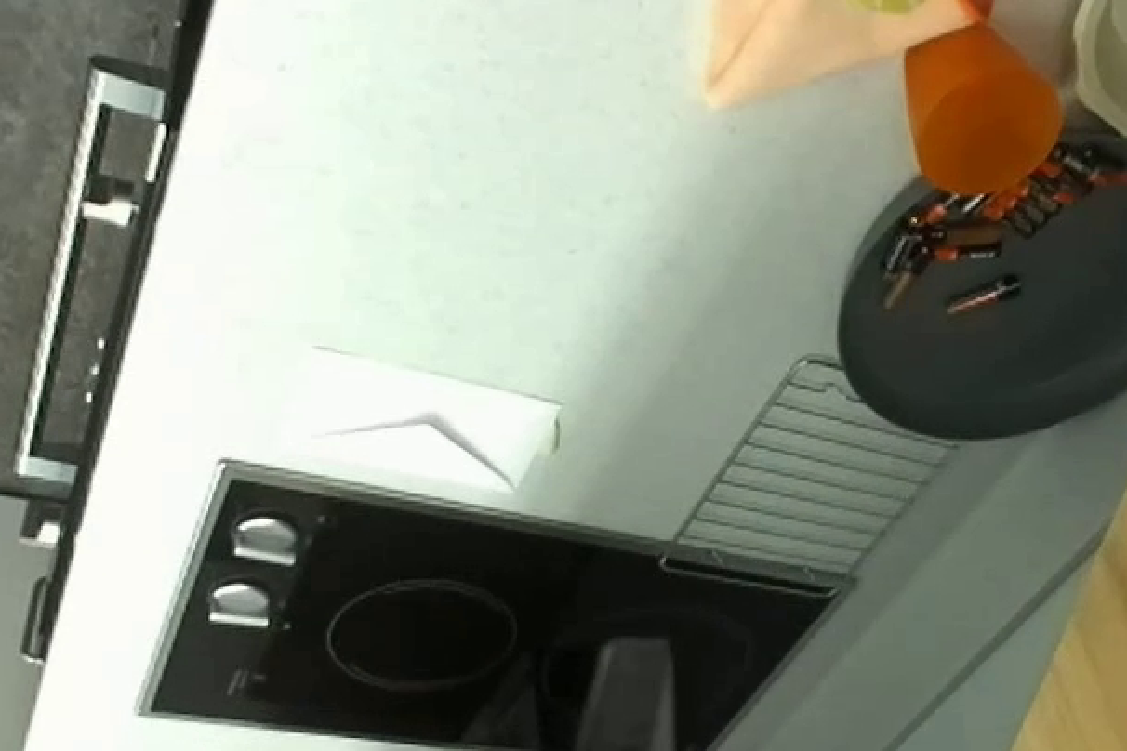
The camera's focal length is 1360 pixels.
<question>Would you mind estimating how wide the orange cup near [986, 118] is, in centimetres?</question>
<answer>8.1 centimetres or so.</answer>
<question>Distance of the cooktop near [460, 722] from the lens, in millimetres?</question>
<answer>1204 millimetres, roughly.</answer>
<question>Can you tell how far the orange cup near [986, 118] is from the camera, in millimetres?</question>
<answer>Around 730 millimetres.</answer>
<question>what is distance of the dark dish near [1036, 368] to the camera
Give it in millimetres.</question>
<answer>971 millimetres from the camera.</answer>
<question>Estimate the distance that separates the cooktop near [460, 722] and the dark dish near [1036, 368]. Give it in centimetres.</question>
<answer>It's about 59.2 centimetres.</answer>
